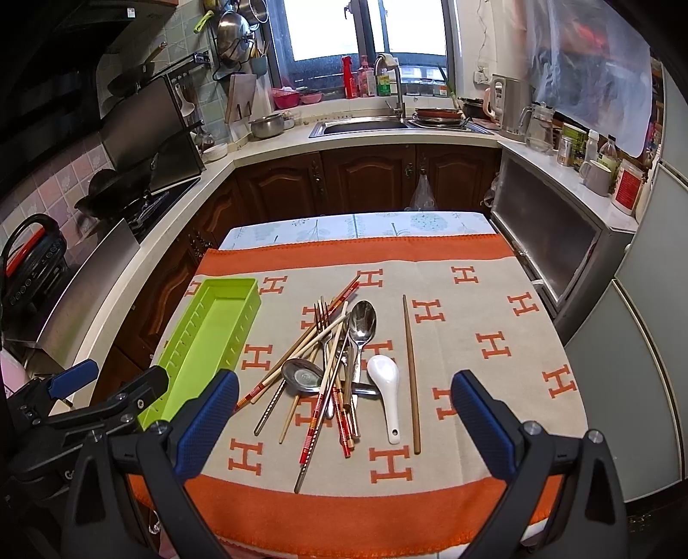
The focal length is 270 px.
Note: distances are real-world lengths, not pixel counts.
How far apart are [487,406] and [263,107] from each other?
5.051 ft

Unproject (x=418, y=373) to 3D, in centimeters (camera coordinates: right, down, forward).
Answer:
(9.6, 10.1, 32.5)

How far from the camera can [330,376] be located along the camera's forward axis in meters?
0.325

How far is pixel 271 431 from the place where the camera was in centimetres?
28.9

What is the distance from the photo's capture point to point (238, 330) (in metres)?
0.367

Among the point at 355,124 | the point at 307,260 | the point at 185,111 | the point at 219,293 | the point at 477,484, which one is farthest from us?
the point at 355,124

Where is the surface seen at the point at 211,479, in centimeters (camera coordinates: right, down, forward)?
(-16.9, 23.2, 24.0)

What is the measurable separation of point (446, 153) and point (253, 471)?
1121mm

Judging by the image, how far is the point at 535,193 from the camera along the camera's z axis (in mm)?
674

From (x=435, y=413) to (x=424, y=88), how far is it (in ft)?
5.265

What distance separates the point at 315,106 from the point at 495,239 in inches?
48.68

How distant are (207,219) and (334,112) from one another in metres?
0.964

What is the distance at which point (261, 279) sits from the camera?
48.7 cm

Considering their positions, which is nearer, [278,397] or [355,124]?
[278,397]

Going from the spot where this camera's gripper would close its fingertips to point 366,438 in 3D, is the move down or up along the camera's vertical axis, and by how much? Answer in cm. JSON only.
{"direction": "down", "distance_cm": 13.0}

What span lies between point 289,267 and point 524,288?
1.466 feet

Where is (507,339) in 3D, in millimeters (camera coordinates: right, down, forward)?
(243, 65, 337)

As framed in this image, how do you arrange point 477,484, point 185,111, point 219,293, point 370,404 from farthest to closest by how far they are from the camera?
point 185,111 > point 219,293 > point 370,404 > point 477,484

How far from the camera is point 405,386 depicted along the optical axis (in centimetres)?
31.5

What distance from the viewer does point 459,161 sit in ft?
2.931

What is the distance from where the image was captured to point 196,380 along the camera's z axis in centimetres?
34.4

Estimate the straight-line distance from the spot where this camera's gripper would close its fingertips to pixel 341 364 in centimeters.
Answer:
22.2

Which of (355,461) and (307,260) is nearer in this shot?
(355,461)

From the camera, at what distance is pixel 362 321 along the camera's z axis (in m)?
0.372

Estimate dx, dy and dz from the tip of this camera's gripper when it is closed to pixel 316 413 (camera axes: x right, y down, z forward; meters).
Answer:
(-0.035, 0.102, 0.159)

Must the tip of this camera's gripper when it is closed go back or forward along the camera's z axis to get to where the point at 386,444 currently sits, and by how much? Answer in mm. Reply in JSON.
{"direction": "forward", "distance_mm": 136}
